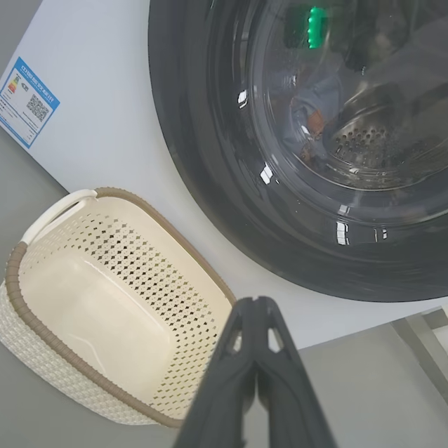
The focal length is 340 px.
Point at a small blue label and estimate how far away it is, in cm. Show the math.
Position in the image: (27, 104)
Endpoints: (3, 83), (45, 124)
Size in pixels = sqrt((45 - 3)^2 + (124 - 83)^2) = 59 px
Physical size ≈ 7.0 cm
Distance from the camera = focal length * physical size / size in pixels = 340 * 7.0 / 59 = 40.3 cm
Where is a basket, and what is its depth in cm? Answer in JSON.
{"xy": [114, 300], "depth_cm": 51.4}
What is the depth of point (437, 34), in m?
0.31
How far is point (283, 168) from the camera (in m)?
0.41
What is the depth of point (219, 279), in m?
0.51
